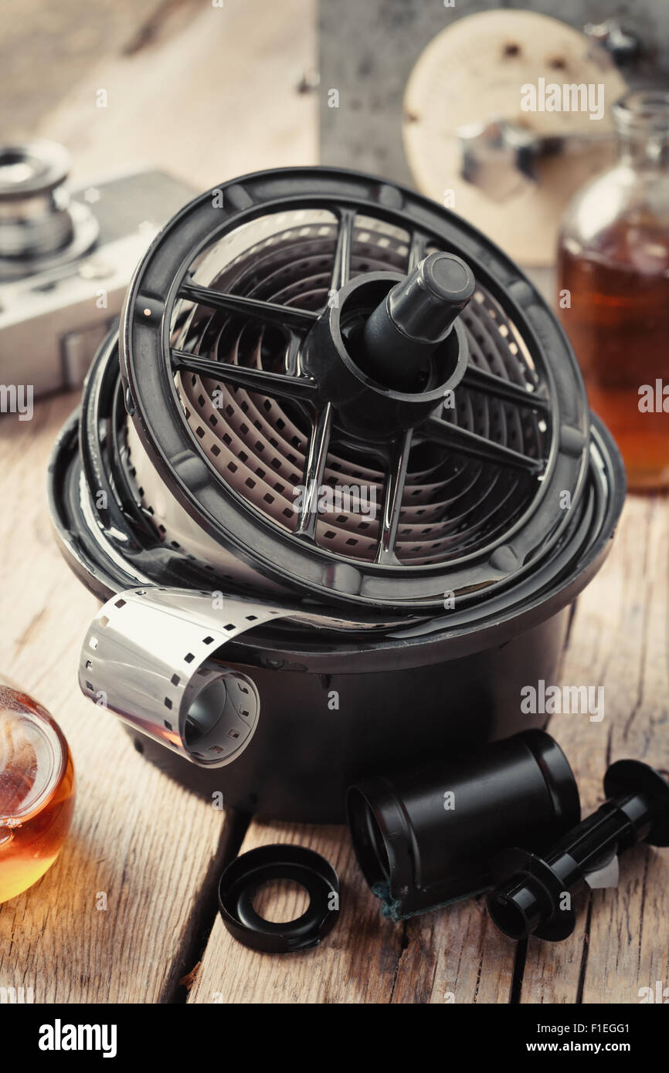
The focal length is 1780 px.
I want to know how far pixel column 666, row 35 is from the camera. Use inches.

Close to 20.4 inches.

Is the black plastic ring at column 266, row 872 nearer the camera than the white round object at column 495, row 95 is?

yes

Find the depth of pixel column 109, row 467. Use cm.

Looks like 37.2 centimeters.

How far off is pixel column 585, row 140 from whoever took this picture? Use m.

Maybe 0.541 meters.

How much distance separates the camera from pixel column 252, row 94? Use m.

Roughly 0.707 meters.

